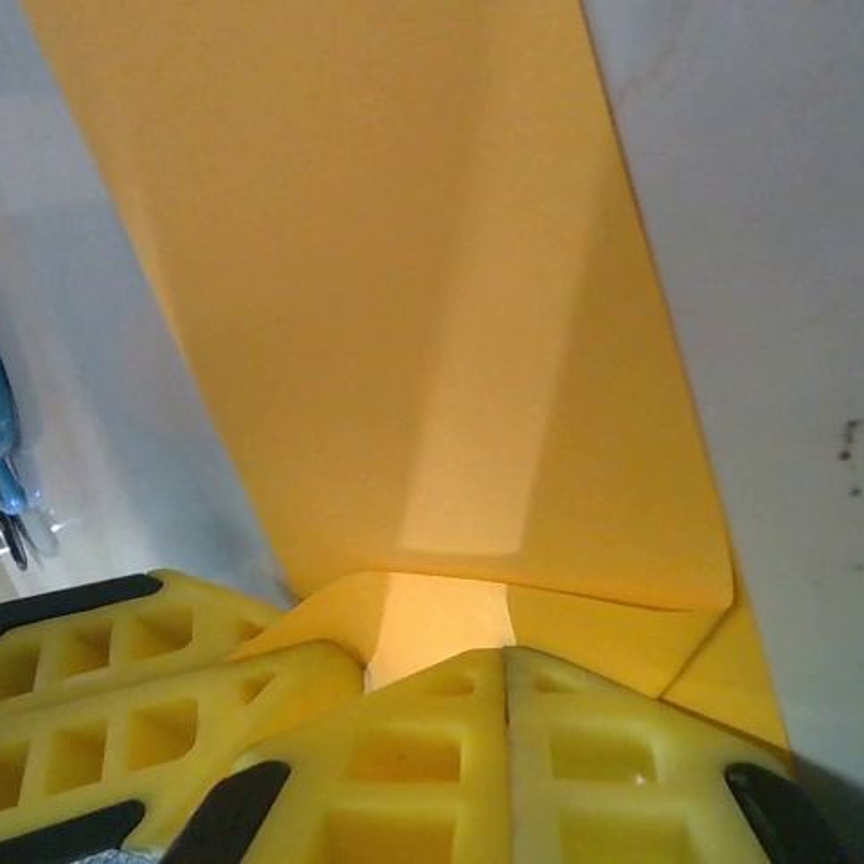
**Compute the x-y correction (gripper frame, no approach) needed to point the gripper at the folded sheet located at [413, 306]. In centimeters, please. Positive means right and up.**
-1.1, 4.9

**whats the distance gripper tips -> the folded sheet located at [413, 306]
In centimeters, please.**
5.1

